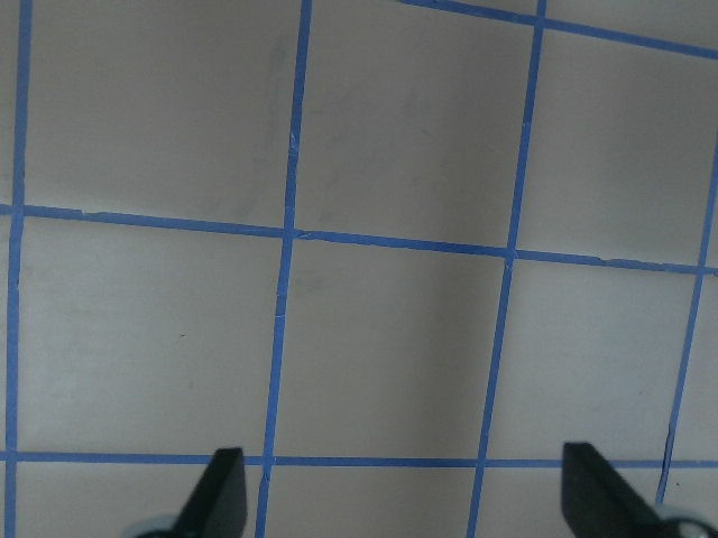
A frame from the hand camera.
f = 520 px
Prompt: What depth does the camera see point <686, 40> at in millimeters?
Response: 556 millimetres.

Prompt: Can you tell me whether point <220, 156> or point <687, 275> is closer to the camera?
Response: Point <220, 156>, by the look of it.

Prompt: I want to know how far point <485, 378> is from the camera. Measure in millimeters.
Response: Its depth is about 569 millimetres.

